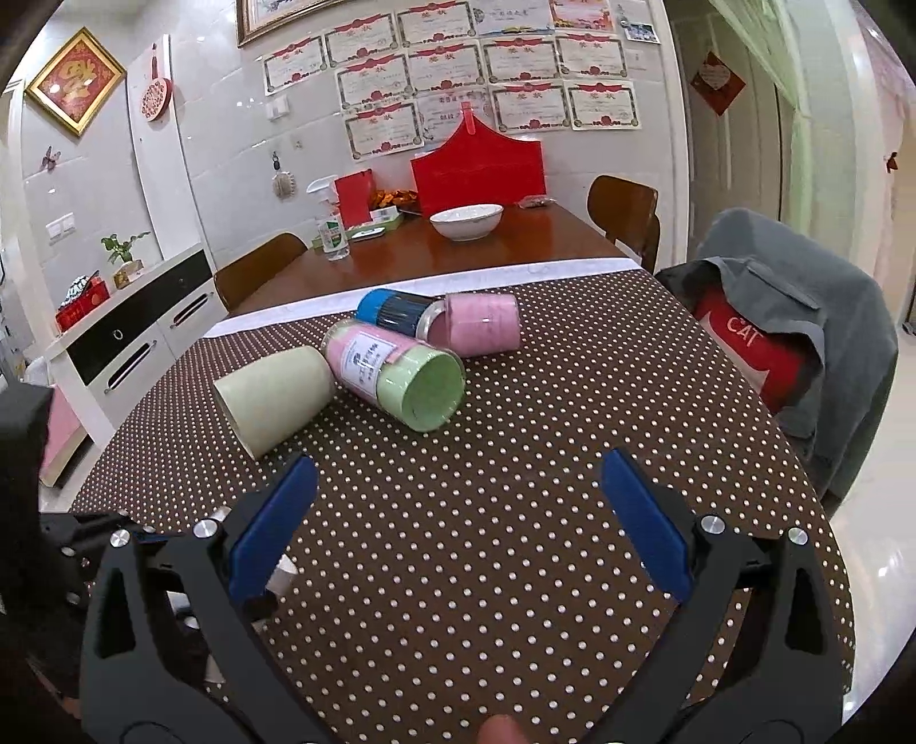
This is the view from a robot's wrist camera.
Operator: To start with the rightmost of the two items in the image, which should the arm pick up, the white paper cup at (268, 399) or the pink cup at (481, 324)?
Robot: The pink cup
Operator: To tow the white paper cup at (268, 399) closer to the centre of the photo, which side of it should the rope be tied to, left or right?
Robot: Right
